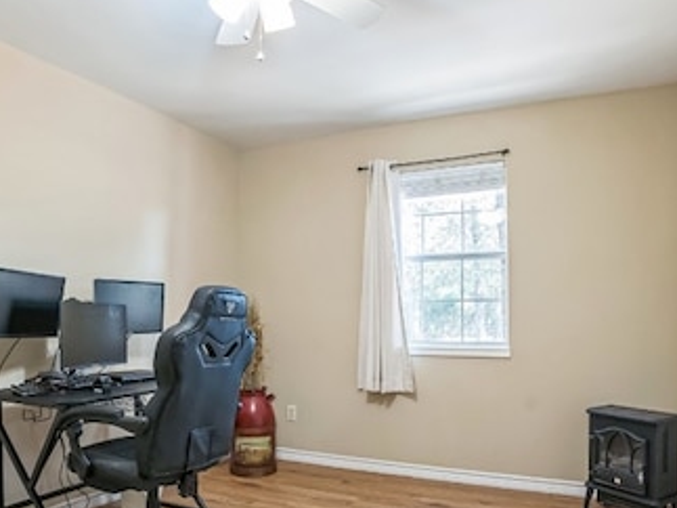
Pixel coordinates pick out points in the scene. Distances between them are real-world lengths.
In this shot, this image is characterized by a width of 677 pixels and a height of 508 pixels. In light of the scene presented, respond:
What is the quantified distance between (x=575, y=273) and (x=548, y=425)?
96 cm

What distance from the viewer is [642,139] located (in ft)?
11.6

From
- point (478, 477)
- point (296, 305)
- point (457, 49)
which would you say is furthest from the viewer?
point (296, 305)

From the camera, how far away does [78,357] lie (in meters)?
2.72

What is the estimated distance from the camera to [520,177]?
377 centimetres

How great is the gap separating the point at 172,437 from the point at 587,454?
8.18 feet

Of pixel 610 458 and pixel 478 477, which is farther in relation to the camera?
pixel 478 477

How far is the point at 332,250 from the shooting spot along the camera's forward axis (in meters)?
4.27

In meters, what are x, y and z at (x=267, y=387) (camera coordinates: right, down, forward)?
(-0.57, 1.07, 4.38)

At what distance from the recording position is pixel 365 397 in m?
4.03

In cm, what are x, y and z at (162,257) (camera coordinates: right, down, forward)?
(-121, 3, 380)

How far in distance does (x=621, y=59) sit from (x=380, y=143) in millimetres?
1598

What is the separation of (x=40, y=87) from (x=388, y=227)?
229 cm

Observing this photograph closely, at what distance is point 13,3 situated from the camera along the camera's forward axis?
8.23ft

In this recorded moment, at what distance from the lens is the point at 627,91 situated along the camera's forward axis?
358 centimetres

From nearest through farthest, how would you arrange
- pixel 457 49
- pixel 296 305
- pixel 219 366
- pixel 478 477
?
pixel 219 366 → pixel 457 49 → pixel 478 477 → pixel 296 305

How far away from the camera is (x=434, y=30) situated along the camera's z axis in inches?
112

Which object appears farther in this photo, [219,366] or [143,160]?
[143,160]

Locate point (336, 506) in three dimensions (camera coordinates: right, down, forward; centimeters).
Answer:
(-2, 148, 319)

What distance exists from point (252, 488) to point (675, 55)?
136 inches

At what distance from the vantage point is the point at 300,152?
447 centimetres

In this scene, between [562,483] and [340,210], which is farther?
[340,210]

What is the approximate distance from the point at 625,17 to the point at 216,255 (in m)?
2.99
